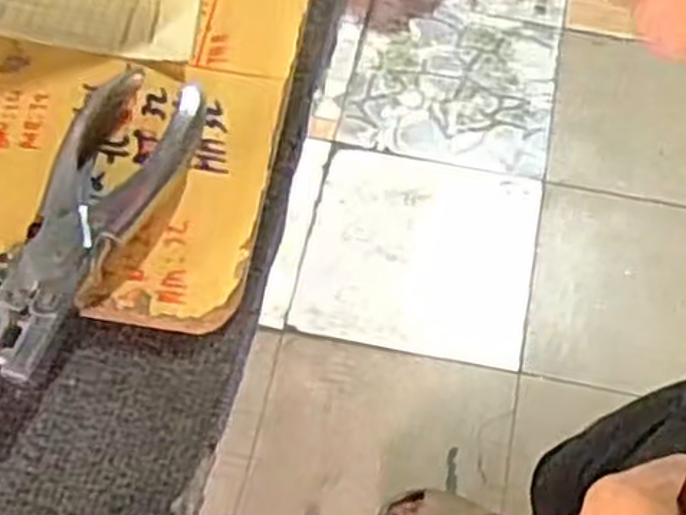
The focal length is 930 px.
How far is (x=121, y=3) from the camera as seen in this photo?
511 mm

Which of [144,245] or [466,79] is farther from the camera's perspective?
[466,79]

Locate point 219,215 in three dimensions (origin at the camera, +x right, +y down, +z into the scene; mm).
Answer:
(-60, -20, 452)

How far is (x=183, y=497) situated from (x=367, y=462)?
111.8 centimetres

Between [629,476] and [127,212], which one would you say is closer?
[629,476]

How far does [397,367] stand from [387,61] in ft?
2.195

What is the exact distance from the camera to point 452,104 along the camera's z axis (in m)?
1.849

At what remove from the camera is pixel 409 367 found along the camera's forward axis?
155.8cm

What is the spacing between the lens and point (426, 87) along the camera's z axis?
1.868 meters

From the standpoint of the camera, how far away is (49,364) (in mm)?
414

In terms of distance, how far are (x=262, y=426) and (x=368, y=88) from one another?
2.390 ft

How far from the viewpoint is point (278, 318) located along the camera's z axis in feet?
5.164

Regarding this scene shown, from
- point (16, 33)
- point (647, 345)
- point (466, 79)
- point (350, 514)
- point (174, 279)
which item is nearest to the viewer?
point (174, 279)

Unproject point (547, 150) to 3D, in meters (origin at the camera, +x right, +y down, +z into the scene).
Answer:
(0.395, -0.206, 1.794)

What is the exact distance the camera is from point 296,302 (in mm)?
1597

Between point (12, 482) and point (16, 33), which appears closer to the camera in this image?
point (12, 482)

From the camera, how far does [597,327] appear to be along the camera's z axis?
5.279 ft

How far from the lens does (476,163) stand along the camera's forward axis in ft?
5.848

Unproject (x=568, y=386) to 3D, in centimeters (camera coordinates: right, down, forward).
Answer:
(38.2, 21.7, 154.4)

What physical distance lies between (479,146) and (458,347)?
439mm

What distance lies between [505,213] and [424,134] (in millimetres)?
229

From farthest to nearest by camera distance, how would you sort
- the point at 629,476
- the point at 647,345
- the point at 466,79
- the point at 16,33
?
the point at 466,79 > the point at 647,345 > the point at 16,33 > the point at 629,476

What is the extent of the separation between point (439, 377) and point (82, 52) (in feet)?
3.732
